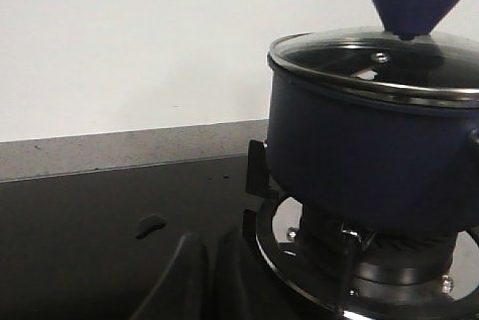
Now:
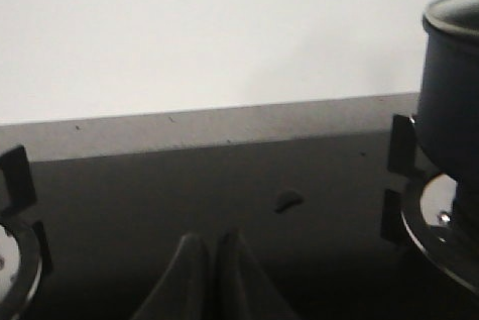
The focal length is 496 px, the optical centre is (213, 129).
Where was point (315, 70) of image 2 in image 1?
[185, 97]
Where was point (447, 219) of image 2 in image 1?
[294, 235]
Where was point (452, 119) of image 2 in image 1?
[288, 143]
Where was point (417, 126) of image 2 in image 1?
[268, 151]
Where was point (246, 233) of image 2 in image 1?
[106, 262]
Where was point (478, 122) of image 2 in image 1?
[307, 146]
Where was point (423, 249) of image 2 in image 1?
[272, 266]
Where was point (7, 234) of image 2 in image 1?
out of view
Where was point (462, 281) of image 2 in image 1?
[303, 292]
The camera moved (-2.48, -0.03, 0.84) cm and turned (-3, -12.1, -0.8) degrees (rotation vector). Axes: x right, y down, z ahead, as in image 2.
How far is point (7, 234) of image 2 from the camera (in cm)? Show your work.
In image 1: out of view, so can't triangulate
Depth by eye ≈ 35.7 cm
